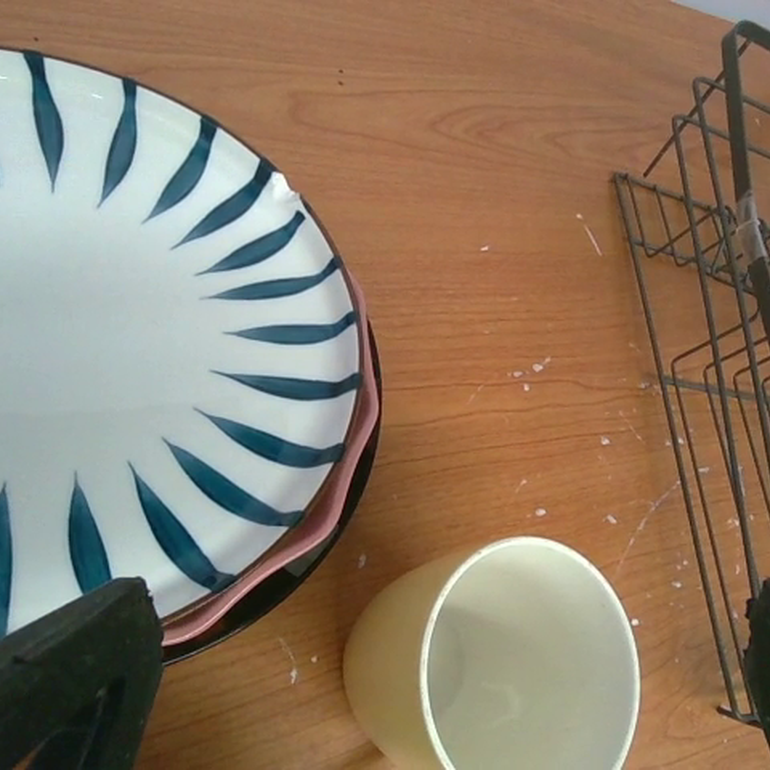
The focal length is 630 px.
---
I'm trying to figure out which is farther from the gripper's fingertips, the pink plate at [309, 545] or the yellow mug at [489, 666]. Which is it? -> yellow mug
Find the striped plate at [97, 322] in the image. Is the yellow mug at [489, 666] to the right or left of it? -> right
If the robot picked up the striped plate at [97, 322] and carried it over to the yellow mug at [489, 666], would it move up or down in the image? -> down
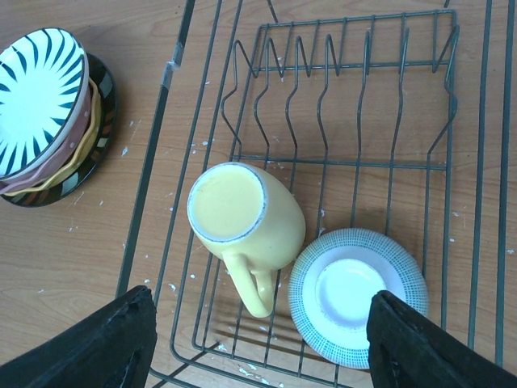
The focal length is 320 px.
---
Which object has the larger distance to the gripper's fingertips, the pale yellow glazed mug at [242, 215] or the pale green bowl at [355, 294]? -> pale green bowl
